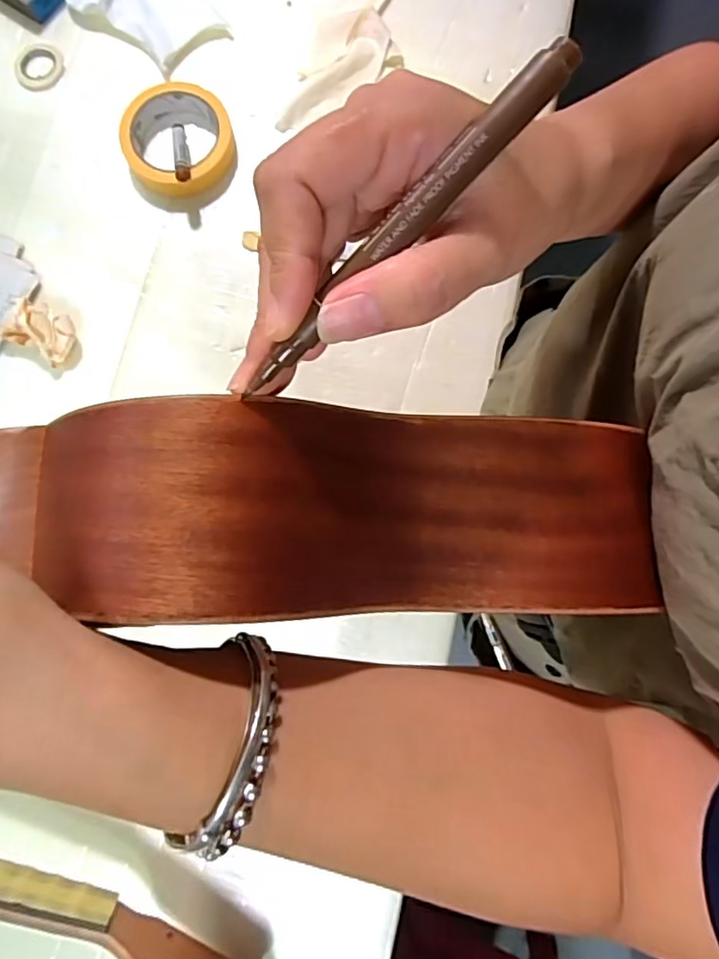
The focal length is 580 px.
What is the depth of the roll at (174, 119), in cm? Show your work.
Endpoints: (176, 82), (176, 201)
True size ≈ 11.1 cm
Apparent size = 201 - 82 = 119 px
Depth = focal length × true size / apparent size = 580 × 11.1 / 119 = 54.1 cm
